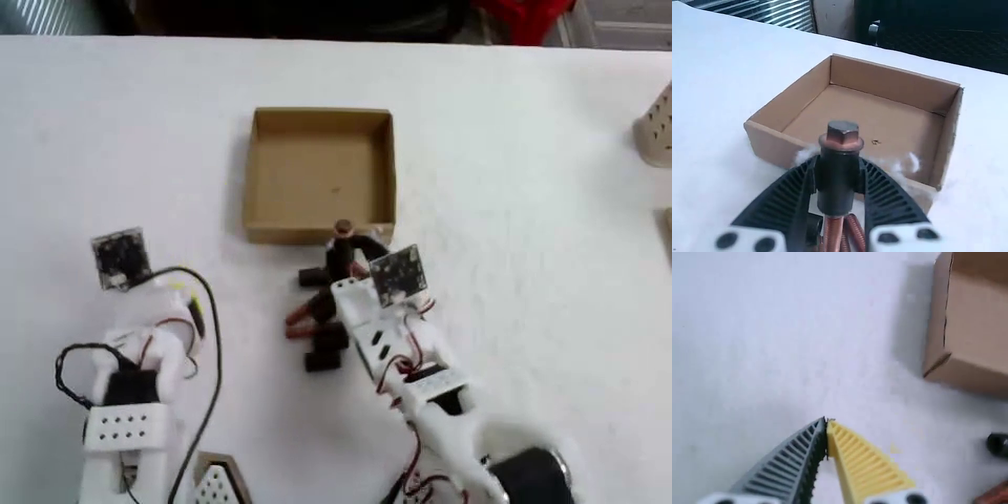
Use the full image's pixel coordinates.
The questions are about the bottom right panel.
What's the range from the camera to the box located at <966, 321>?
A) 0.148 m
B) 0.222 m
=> B) 0.222 m
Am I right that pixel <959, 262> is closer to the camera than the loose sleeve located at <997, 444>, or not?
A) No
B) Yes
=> A) No
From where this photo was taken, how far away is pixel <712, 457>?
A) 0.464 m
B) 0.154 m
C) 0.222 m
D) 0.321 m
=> B) 0.154 m
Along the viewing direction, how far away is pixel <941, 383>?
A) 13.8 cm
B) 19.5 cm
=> B) 19.5 cm
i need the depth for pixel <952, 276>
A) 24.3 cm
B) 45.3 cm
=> A) 24.3 cm
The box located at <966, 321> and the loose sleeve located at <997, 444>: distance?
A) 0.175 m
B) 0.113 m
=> B) 0.113 m
